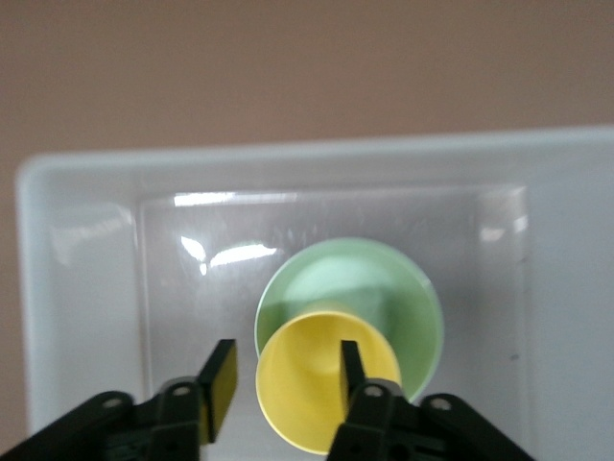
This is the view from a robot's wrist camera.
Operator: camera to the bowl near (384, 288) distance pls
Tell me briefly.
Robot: About 28.2 centimeters.
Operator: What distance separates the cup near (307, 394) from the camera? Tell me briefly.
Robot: Approximately 23.6 centimeters.
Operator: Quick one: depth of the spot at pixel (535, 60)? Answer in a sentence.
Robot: The spot at pixel (535, 60) sits about 28.3 centimeters away.
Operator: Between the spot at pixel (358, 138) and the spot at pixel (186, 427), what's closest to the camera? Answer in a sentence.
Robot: It looks like the spot at pixel (186, 427) is nearer.
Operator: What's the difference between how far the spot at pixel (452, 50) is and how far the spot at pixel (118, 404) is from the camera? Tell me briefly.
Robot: Looks like 17.7 centimeters.
